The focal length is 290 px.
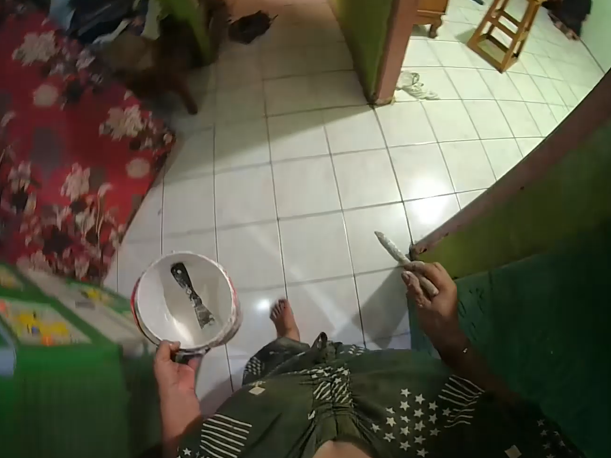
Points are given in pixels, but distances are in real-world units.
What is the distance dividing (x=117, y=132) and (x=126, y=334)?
2.926ft

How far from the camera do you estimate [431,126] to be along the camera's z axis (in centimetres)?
136.3

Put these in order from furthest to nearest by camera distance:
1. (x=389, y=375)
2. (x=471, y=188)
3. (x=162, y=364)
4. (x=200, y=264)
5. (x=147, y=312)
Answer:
(x=471, y=188)
(x=200, y=264)
(x=147, y=312)
(x=162, y=364)
(x=389, y=375)

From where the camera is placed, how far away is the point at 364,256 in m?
1.232

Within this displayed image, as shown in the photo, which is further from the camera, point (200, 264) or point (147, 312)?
point (200, 264)

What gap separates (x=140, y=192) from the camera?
1255 mm

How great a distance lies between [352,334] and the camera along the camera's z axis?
1.133 meters

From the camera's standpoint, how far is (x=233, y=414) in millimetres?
238

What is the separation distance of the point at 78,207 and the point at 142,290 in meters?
0.912

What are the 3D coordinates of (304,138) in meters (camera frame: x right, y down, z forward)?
(-0.001, -0.449, 1.389)

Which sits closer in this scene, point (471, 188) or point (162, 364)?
point (162, 364)

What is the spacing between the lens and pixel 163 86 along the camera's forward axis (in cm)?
132.2

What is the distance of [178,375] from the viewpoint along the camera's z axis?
386 mm

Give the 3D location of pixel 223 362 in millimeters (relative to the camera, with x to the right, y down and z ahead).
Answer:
(-344, 572, 1102)

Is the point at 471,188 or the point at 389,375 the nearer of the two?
the point at 389,375

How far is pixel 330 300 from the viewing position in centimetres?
116.8

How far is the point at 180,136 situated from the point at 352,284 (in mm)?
1158

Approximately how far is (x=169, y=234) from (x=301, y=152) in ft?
2.474

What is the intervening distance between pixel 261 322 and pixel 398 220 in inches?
29.28

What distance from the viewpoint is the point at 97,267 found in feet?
3.629

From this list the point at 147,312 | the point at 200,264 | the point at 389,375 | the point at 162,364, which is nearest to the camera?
the point at 389,375

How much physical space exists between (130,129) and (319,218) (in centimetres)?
98.3

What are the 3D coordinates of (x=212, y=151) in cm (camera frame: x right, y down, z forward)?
(-47.3, -39.0, 138.0)
